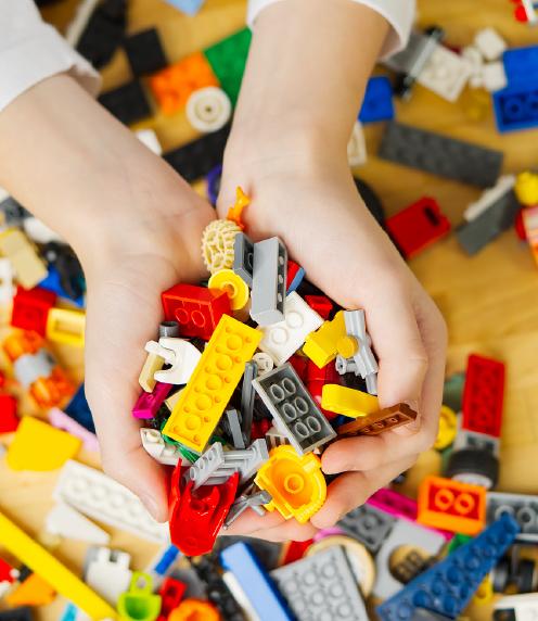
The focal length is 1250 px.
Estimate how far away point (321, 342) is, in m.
0.39
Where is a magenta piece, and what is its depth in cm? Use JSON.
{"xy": [400, 507], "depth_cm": 48.1}
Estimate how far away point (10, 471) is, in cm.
49.2
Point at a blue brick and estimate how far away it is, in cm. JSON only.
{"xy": [255, 583], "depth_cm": 47.3}
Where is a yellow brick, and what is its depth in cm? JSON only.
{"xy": [212, 383], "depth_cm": 39.2}
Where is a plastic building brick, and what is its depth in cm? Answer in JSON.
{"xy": [452, 575], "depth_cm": 46.9}
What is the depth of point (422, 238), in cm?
50.0
